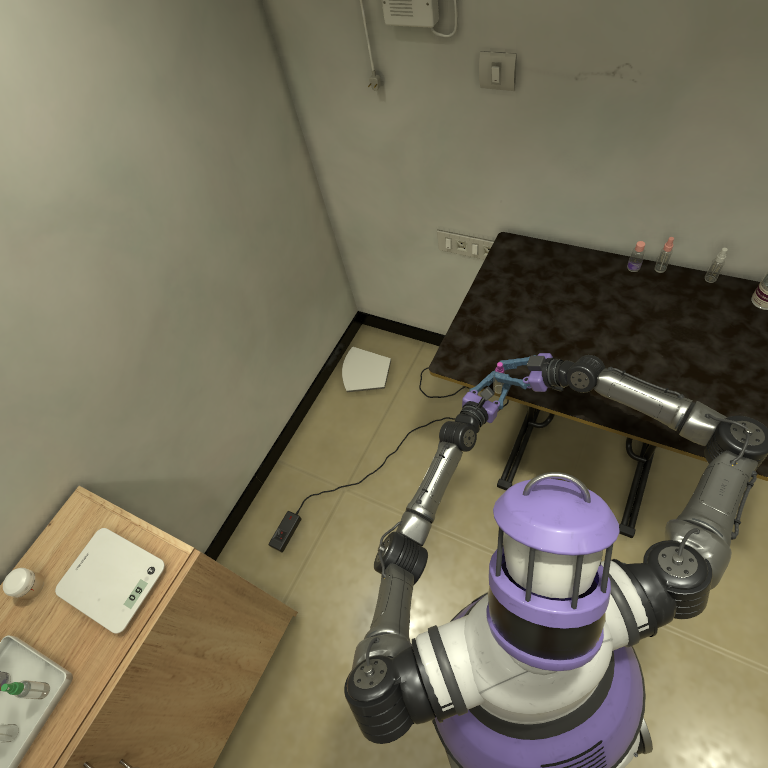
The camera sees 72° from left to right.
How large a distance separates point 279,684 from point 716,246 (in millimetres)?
1912

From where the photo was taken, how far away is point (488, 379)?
54.18 inches

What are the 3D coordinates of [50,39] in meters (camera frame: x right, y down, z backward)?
(-0.648, -0.669, -1.029)

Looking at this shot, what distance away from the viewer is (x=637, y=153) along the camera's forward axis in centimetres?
133.7

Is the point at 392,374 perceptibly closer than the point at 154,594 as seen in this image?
No

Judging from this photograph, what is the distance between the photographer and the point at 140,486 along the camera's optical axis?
1.60m

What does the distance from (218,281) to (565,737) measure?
143.3cm

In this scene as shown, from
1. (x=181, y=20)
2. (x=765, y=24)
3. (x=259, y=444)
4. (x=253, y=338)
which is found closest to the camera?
(x=765, y=24)

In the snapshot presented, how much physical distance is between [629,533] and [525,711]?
4.121 feet

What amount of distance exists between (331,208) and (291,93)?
0.44m

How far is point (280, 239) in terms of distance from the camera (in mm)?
1851

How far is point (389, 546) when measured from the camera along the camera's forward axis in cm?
112.5

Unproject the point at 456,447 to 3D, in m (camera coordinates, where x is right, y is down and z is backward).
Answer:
(0.170, 0.149, -1.246)

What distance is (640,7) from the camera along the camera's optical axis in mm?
1093

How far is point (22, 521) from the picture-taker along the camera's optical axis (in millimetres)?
1284

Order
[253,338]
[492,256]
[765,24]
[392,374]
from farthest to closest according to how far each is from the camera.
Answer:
[392,374] → [253,338] → [492,256] → [765,24]

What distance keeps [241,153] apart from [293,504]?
51.43 inches

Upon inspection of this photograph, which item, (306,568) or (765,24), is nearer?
(765,24)

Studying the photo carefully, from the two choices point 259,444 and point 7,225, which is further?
point 259,444

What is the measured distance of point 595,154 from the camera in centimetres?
138.9

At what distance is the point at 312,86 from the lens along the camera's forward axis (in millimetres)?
1618

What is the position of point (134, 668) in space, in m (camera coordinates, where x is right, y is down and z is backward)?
(-0.537, 0.613, -1.141)

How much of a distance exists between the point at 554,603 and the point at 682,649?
1.41 meters
